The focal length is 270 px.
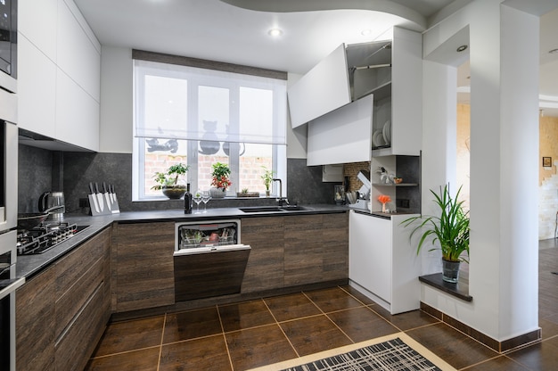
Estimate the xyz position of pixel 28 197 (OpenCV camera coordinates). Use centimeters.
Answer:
(-202, 10, 217)

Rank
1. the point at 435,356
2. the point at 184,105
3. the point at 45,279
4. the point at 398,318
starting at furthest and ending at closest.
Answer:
the point at 184,105, the point at 398,318, the point at 435,356, the point at 45,279

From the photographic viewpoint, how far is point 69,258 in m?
1.41

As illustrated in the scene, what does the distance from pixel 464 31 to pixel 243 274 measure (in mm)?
2827

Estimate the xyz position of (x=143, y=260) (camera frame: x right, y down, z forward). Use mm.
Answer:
(-1183, 655, 2350)

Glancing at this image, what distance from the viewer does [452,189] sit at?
8.73 ft

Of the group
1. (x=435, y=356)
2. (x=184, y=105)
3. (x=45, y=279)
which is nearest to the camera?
(x=45, y=279)

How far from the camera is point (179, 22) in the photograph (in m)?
2.44

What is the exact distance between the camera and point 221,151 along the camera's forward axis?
3.43 meters

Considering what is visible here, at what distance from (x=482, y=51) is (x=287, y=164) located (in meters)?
2.26

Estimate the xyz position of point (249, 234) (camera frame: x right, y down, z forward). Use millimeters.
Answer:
(-296, 481, 2674)

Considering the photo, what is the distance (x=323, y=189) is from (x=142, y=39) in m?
2.74

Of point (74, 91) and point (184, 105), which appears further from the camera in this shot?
point (184, 105)

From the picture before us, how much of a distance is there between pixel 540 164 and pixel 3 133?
7.64 m

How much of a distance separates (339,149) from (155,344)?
8.11 feet

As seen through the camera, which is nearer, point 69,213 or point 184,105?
point 69,213

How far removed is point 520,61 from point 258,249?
8.54 feet

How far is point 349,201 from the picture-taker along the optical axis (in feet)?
11.7

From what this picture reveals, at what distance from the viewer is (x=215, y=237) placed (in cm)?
261

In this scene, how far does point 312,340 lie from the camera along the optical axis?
2049mm

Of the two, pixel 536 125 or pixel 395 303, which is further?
pixel 395 303

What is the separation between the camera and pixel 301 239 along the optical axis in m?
2.87

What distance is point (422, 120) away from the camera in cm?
259
